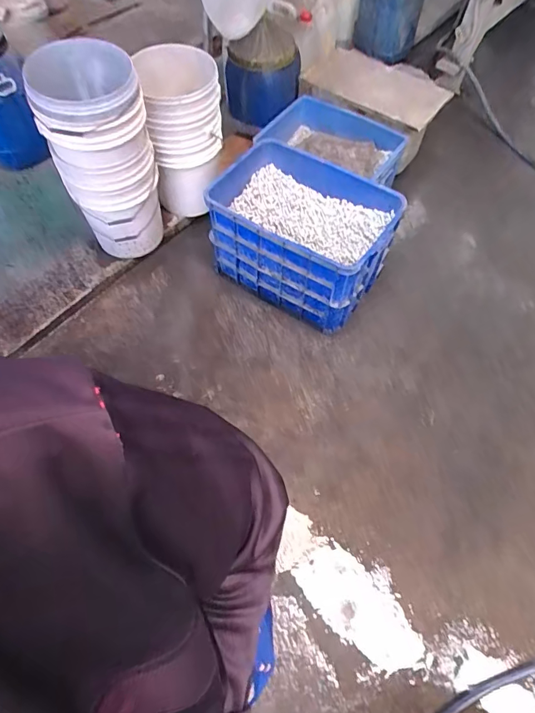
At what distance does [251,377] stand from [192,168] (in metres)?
0.823

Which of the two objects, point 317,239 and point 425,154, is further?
point 425,154

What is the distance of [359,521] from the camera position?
130.8cm

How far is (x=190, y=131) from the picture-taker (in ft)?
4.967

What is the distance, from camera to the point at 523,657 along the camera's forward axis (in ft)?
3.761

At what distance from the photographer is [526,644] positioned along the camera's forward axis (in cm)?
115.6

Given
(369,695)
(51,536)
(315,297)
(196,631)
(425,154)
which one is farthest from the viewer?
(425,154)

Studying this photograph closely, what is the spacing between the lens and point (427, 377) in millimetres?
1552

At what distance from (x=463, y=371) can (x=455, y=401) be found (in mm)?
132

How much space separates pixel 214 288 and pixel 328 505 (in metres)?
0.974

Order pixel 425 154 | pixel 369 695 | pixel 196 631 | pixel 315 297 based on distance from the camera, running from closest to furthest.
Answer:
pixel 196 631 < pixel 369 695 < pixel 315 297 < pixel 425 154

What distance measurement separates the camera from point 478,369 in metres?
1.573

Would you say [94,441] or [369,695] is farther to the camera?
[369,695]

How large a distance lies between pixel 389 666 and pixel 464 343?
1.072 m

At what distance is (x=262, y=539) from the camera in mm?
312

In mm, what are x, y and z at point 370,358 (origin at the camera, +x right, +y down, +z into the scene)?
(379, 7, 1602)

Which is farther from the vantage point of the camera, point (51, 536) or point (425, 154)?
point (425, 154)

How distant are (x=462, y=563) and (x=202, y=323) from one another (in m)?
1.172

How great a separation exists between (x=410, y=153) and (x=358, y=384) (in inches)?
47.69

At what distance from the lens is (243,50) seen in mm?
1864

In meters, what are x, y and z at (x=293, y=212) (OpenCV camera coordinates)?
(0.104, -0.576, 1.737)

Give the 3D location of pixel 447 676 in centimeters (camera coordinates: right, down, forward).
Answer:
(47.3, 84.2, 114.0)

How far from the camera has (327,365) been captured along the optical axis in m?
1.606
